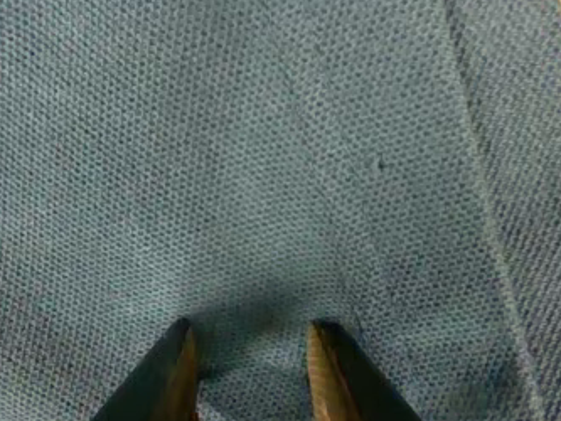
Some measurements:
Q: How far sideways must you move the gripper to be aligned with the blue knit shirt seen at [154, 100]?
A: Left: 1.6 centimeters.
